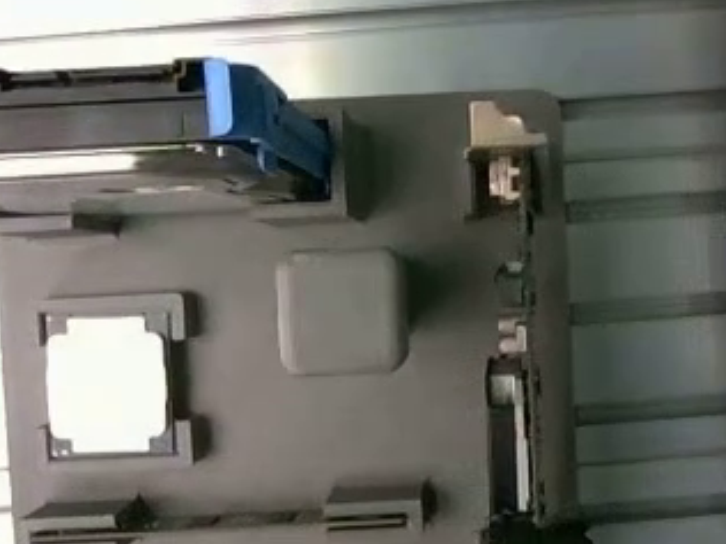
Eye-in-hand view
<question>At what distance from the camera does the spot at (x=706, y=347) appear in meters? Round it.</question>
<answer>0.34 m</answer>
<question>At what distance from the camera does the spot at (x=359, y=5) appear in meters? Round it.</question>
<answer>0.36 m</answer>
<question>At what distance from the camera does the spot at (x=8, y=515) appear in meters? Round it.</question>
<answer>0.38 m</answer>
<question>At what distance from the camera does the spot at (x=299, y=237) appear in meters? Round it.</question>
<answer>0.35 m</answer>
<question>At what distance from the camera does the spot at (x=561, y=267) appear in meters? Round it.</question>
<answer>0.34 m</answer>
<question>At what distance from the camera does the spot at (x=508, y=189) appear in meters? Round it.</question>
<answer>0.27 m</answer>
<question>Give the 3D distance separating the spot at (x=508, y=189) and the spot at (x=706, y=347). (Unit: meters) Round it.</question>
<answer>0.13 m</answer>
